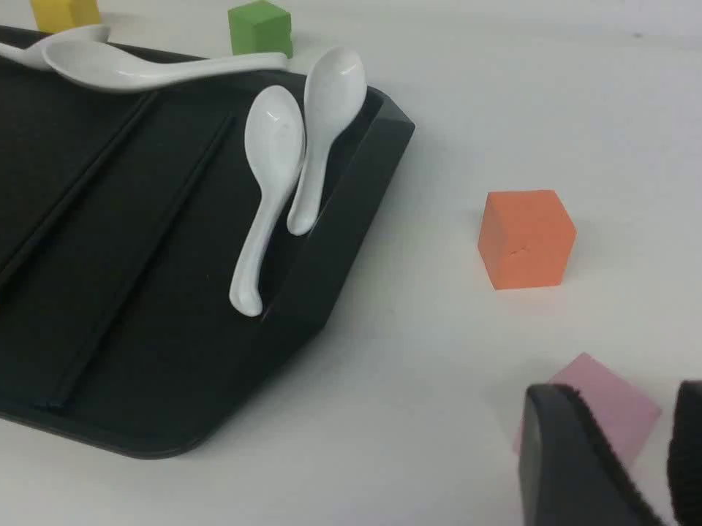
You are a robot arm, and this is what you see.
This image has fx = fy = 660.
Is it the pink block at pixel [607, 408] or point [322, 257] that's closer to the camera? the pink block at pixel [607, 408]
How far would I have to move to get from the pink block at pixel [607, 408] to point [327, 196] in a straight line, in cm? 18.2 centimetres
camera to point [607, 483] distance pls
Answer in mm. 78 millimetres
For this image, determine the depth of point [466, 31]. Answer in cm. 55.5 centimetres
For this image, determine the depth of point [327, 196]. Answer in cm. 35.1 centimetres
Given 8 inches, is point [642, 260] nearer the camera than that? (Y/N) N
